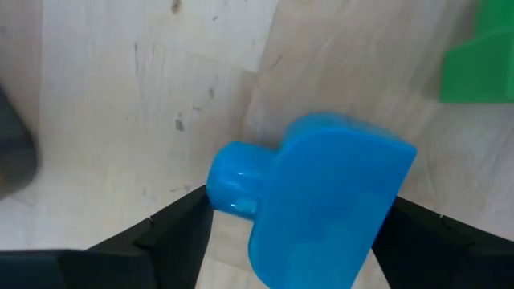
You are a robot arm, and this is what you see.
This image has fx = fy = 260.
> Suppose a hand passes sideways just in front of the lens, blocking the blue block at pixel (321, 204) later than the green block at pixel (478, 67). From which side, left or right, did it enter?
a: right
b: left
a
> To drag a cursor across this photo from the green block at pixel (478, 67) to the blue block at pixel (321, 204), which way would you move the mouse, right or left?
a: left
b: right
a
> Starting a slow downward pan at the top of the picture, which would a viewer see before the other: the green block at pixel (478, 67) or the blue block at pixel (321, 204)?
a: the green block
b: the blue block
a
